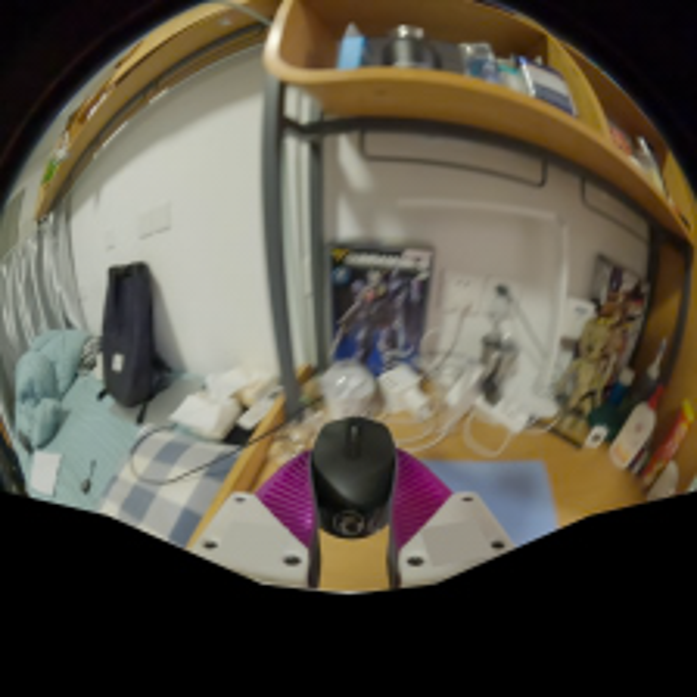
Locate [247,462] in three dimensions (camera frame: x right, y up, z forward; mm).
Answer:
(-160, -180, 380)

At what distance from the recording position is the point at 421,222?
0.492 meters

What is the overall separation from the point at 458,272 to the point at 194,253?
0.694m

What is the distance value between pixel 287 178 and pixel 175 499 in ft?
2.189

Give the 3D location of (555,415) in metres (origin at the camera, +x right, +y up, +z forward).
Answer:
(0.471, -0.155, 0.471)

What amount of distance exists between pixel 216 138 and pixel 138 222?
42.1 cm

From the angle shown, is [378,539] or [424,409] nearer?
[378,539]

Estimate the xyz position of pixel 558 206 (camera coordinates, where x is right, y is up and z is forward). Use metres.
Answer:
(0.443, 0.297, 0.378)

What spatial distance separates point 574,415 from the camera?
428mm

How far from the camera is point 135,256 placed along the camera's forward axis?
70.1 cm

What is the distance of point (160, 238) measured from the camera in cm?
64.9

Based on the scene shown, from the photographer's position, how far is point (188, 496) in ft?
1.176

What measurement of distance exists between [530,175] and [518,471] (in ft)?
1.880

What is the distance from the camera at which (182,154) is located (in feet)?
1.654

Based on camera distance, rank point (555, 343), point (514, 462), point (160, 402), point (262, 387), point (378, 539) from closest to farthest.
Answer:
point (378, 539), point (514, 462), point (555, 343), point (262, 387), point (160, 402)

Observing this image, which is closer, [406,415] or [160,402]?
[406,415]

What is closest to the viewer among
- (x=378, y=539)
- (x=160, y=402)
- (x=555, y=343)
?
(x=378, y=539)

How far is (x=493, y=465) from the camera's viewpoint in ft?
1.311

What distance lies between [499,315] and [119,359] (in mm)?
1230

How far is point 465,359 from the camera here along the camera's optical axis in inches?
23.90

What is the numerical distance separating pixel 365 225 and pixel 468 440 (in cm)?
47.1

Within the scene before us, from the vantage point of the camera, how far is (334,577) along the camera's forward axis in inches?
10.09

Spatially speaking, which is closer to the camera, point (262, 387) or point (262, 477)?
point (262, 477)
